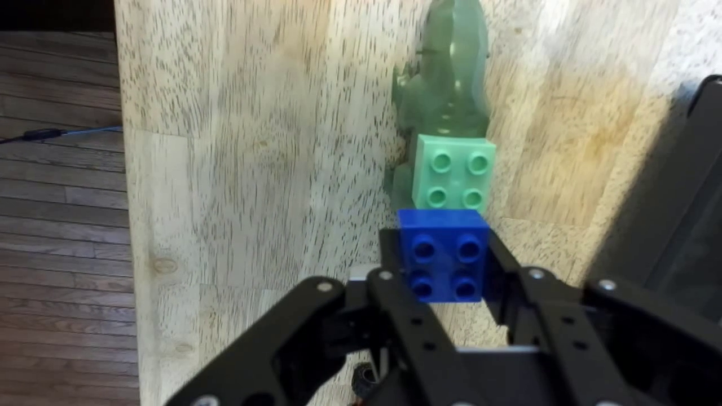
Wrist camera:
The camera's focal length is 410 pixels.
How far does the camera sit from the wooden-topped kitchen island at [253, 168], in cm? 25
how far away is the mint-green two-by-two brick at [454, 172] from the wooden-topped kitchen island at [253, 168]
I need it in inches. 5
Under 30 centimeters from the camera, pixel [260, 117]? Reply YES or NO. YES
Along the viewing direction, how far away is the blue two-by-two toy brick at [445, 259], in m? 0.16
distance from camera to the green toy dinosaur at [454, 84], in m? 0.19
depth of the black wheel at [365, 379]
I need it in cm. 30
